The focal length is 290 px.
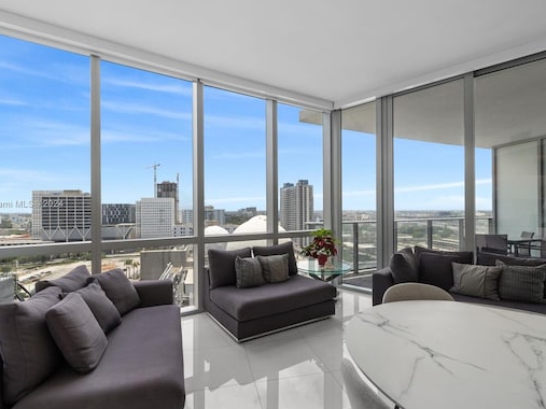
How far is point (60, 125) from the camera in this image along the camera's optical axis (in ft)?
9.48

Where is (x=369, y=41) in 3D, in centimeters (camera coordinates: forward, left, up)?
(296, -97, 163)

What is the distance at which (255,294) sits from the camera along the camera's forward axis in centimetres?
299

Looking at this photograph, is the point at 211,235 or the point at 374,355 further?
the point at 211,235

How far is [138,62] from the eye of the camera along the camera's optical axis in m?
3.22

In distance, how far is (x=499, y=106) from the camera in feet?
11.0

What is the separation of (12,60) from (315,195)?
391 centimetres

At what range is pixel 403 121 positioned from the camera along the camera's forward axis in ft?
13.6

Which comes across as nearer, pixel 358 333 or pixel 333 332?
pixel 358 333

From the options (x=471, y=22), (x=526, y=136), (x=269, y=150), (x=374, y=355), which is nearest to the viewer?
(x=374, y=355)

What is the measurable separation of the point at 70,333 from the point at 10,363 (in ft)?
0.83

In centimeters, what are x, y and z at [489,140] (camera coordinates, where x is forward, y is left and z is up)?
(340, -248, 73)

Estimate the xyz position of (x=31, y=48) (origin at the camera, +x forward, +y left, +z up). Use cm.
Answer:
(274, 227, 146)

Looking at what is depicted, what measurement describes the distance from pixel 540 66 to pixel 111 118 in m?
4.55

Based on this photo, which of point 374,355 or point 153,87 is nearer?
point 374,355

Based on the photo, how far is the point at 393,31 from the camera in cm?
278

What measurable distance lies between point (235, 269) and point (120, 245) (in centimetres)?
127

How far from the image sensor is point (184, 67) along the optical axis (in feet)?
11.1

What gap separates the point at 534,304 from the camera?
265cm

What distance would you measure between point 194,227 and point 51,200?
1.47 meters

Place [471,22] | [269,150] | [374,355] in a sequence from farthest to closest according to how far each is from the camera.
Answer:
1. [269,150]
2. [471,22]
3. [374,355]

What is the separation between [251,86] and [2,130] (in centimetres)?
265

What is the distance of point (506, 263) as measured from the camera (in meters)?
2.98
